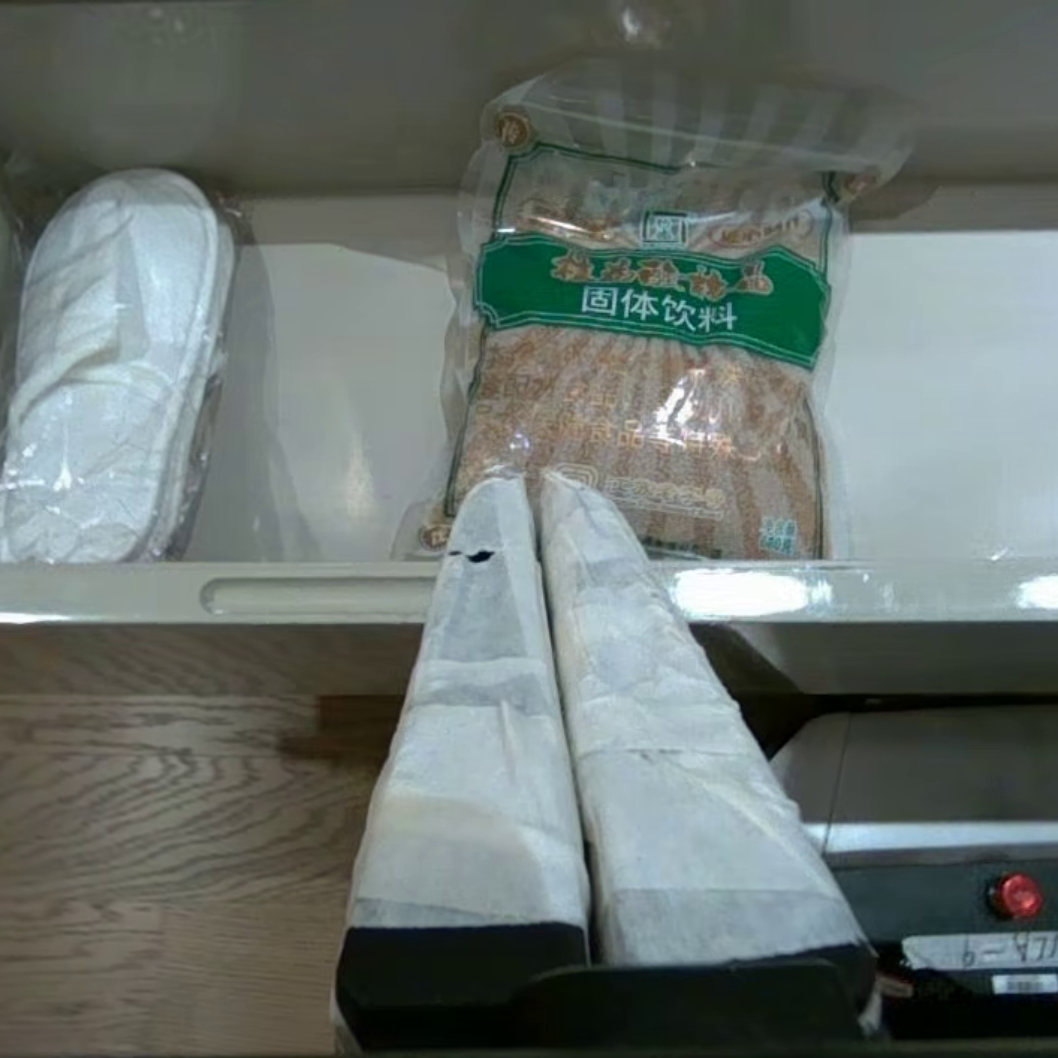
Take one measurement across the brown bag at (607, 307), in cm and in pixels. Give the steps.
True span ≈ 21.1 cm
Edges: (455, 289), (828, 335)
Span in the image = sqrt((828 - 455)^2 + (335 - 289)^2) = 376 px
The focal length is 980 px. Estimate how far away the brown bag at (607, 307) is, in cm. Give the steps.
Distance = focal length * true span / span in the image = 980 * 21.1 / 376 = 55.0 cm
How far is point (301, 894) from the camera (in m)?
0.87
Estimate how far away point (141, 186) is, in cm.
55.9
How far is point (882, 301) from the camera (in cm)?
57.3
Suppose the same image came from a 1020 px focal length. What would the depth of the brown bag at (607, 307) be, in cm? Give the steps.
Distance = focal length * true span / span in the image = 1020 * 21.1 / 376 = 57.2 cm
